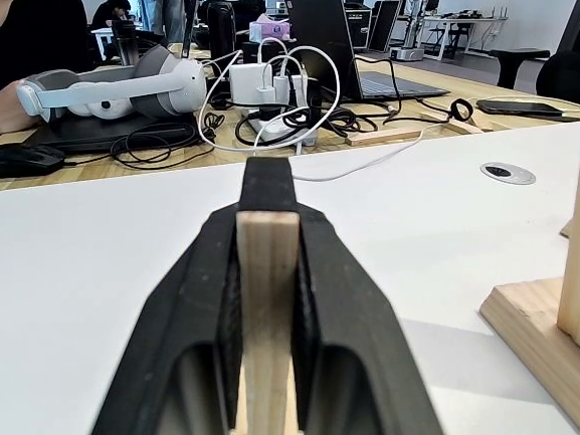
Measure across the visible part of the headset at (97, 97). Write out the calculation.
True size ≈ 27.7 cm
Edges: (28, 114), (203, 72)
Size in the image = √((203 - 28)² + (114 - 72)²) = 180 px
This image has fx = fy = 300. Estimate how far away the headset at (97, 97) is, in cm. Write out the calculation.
Depth = focal length × true size / size in the image = 300 × 27.7 / 180 = 46.2 cm
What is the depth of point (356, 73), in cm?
66.8
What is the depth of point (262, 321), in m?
0.079
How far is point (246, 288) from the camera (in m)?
0.074
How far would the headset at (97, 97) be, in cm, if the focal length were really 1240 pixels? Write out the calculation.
Depth = focal length × true size / size in the image = 1240 × 27.7 / 180 = 190.8 cm
